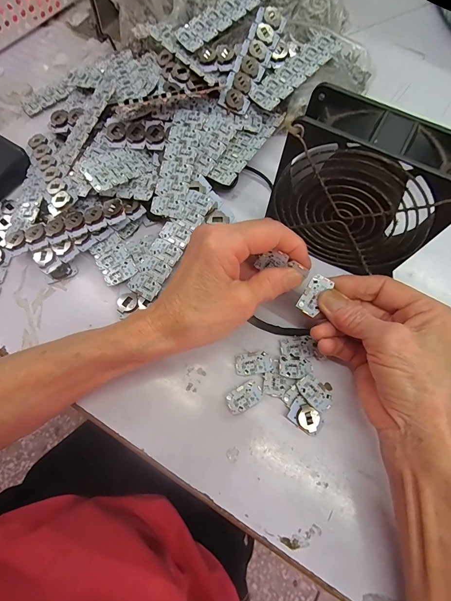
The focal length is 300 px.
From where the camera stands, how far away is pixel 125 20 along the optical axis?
0.36 m

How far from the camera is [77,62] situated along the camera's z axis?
1.298 ft

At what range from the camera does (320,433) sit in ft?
0.77

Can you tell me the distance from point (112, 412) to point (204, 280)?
13.4 cm

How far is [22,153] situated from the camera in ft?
0.98

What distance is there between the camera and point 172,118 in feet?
0.97

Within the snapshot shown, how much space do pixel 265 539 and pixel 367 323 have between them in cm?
16.6

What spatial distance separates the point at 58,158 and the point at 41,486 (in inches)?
15.21

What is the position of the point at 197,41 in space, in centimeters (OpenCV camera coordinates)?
(-2.9, -25.5, 31.2)

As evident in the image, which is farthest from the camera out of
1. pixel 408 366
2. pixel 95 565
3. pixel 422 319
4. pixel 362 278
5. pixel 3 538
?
pixel 3 538

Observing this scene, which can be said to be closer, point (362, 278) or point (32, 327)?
point (362, 278)

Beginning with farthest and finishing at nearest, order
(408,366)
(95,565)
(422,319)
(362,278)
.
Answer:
(95,565) → (362,278) → (422,319) → (408,366)

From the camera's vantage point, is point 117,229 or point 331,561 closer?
point 331,561

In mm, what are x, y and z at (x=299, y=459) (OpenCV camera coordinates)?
(56, 122, 228)

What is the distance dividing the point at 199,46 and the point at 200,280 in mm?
270

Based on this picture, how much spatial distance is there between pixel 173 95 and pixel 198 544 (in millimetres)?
487

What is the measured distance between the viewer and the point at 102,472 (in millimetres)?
373

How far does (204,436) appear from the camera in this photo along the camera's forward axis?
0.751 feet

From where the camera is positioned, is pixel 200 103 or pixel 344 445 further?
pixel 200 103

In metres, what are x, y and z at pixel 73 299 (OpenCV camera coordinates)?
(-0.138, 0.000, 0.266)

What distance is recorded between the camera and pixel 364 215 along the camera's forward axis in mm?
227

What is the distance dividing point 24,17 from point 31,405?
0.49 m

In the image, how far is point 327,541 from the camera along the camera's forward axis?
208mm
